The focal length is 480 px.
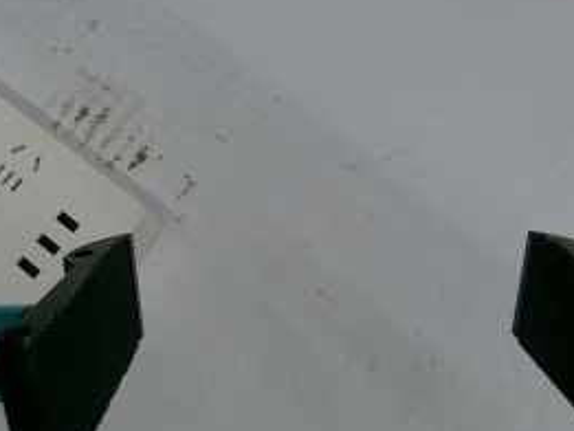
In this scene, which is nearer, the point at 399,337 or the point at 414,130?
the point at 399,337

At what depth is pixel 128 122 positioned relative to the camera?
0.27m

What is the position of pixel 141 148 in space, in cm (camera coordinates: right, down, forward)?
(-8.2, -3.8, 26.9)

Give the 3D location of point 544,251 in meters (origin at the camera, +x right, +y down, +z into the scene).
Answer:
(0.051, 0.007, 0.095)

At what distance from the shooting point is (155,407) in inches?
9.10

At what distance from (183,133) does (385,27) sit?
135 millimetres

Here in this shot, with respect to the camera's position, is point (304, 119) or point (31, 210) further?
point (304, 119)

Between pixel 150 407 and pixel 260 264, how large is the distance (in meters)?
0.09

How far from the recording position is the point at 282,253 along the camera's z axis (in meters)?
0.25

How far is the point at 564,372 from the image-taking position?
8.9 cm

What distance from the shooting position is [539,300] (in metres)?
0.10

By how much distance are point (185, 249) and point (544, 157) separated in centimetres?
20.1

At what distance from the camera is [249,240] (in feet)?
0.83

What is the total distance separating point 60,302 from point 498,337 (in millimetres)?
222

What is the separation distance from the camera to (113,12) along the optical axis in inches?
11.61

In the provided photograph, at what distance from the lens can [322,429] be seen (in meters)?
0.23

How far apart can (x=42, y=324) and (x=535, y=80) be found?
0.29m

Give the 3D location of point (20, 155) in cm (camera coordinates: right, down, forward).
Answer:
(-13.5, -3.1, 23.9)

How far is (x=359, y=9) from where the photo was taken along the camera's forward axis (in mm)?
292

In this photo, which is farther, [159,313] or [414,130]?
[414,130]

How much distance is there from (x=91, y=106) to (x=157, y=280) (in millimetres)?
112
